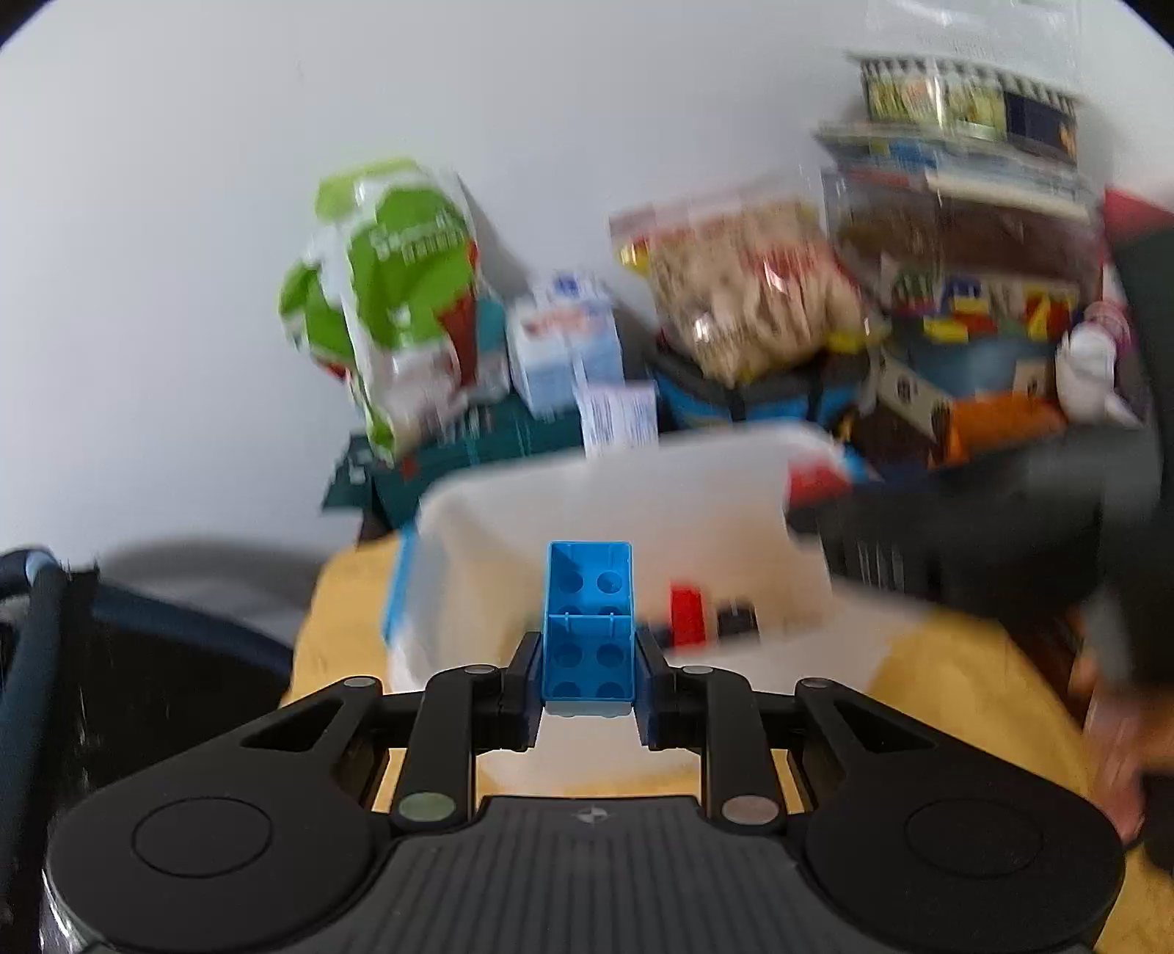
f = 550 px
Operator: Does the blue brick at pixel (x=588, y=624) measure under 0.9 centimeters across?
Robot: no
Operator: Destination is the blue brick at pixel (x=588, y=624). Moving the white container at pixel (x=513, y=514) there: closer to the camera or farther from the camera?
Robot: closer
